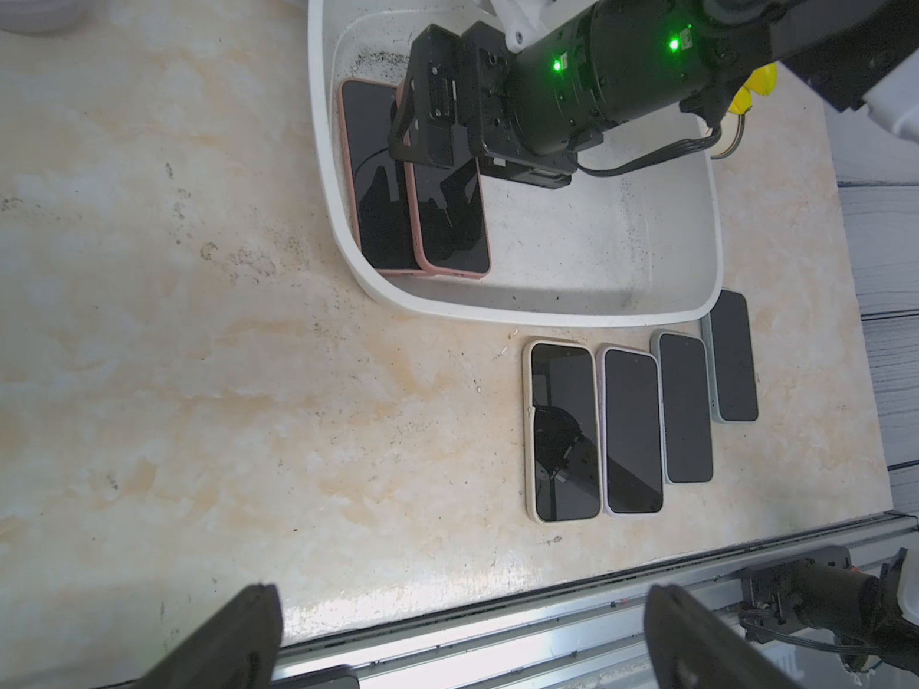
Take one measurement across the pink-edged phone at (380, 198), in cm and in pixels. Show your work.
Real size ≈ 14.6 cm
Endpoints: (357, 79), (396, 275)
Apparent size = √((396 - 357)² + (275 - 79)²) = 200 px
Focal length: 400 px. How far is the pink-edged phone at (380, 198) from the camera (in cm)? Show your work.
Distance from the camera = focal length · real size / apparent size = 400 · 14.6 / 200 = 29.2 cm
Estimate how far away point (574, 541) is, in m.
0.35
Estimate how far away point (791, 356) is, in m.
0.51
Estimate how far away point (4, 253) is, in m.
0.23
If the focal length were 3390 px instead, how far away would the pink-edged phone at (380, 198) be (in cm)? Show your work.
Distance from the camera = focal length · real size / apparent size = 3390 · 14.6 / 200 = 247.5 cm
